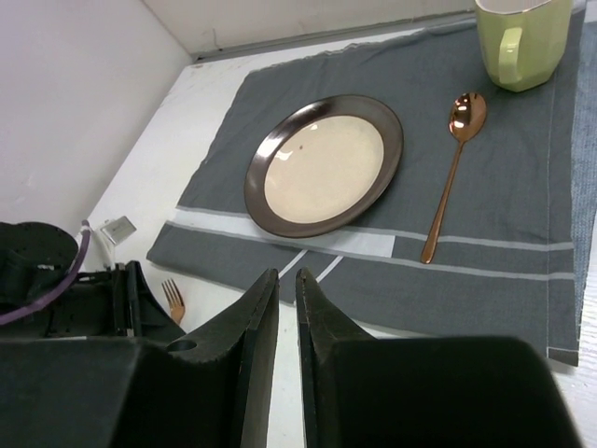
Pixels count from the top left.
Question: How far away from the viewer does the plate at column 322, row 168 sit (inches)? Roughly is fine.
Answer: 19 in from the camera.

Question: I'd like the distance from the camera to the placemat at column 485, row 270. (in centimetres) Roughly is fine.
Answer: Its depth is about 34 cm.

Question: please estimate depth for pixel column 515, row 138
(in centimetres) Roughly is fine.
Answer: The depth is 39 cm.

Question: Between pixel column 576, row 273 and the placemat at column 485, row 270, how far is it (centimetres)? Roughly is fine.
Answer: Straight line: 7 cm.

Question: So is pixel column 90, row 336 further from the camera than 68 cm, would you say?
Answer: No.

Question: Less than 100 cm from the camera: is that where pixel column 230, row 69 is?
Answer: Yes.

